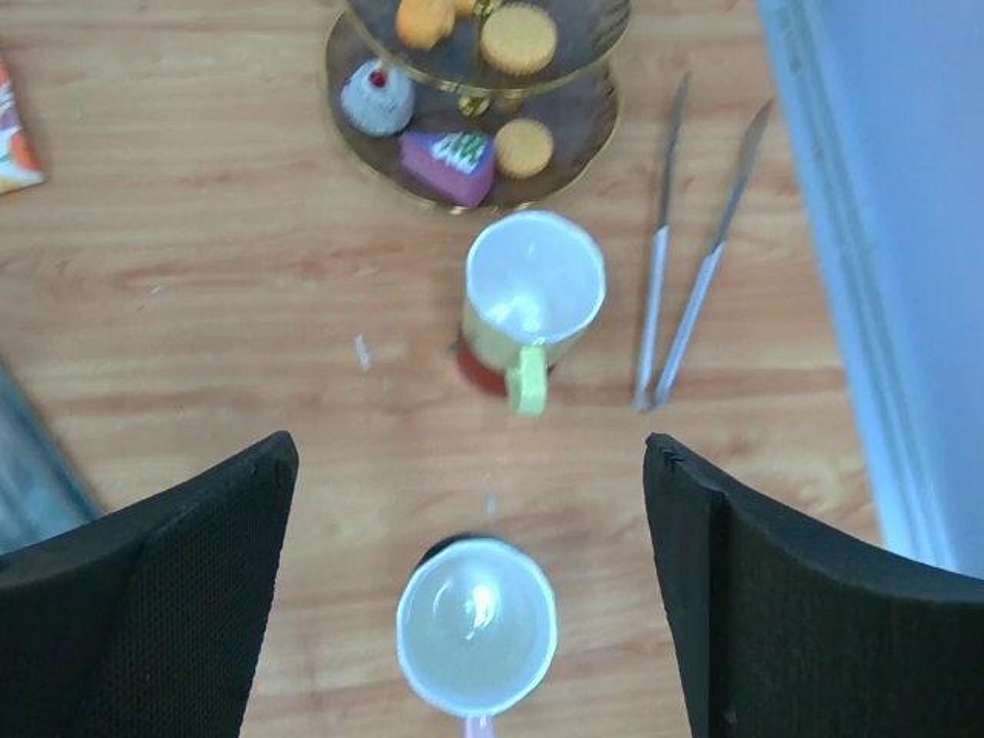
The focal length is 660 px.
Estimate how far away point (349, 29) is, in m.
0.51
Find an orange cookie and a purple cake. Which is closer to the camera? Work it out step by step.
Orange cookie: at (520, 31), depth ~ 42.6 cm
Purple cake: at (448, 160), depth ~ 48.7 cm
Comparison: 42.6 < 48.7
Answer: orange cookie
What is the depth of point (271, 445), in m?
0.14
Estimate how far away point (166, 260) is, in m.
0.49
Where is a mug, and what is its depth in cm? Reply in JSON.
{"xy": [534, 272], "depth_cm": 40.8}
